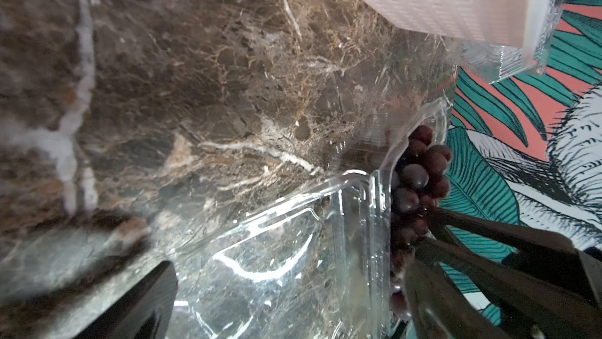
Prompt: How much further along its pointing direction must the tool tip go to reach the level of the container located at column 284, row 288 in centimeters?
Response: 4.9

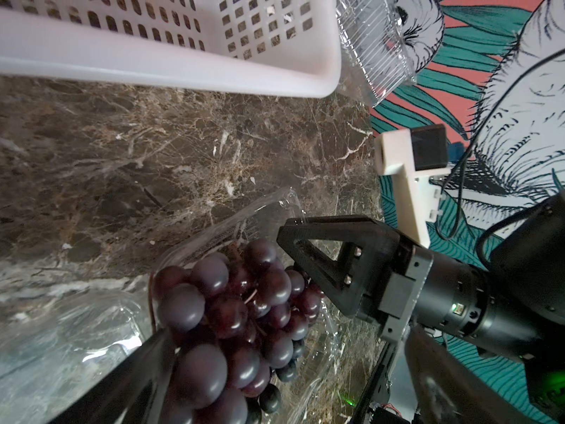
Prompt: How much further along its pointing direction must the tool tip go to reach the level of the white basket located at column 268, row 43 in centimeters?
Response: 16.5

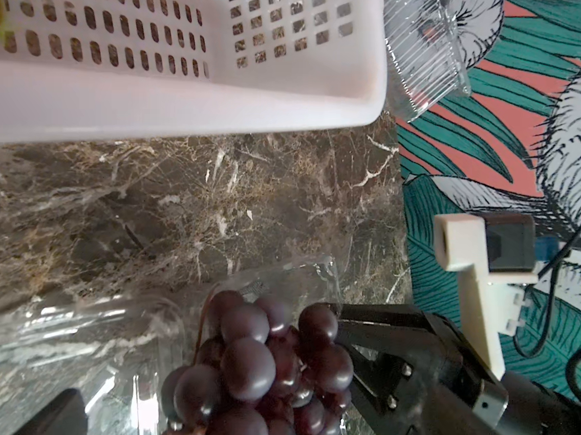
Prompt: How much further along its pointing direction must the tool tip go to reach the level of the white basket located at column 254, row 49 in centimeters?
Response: 18.7

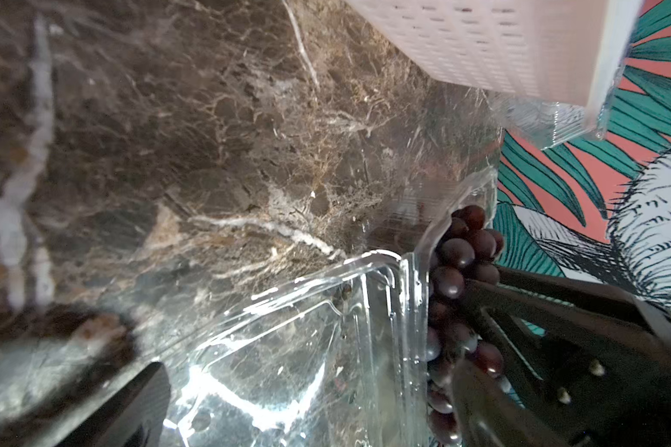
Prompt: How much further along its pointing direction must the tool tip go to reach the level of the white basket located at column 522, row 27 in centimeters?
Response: 5.6

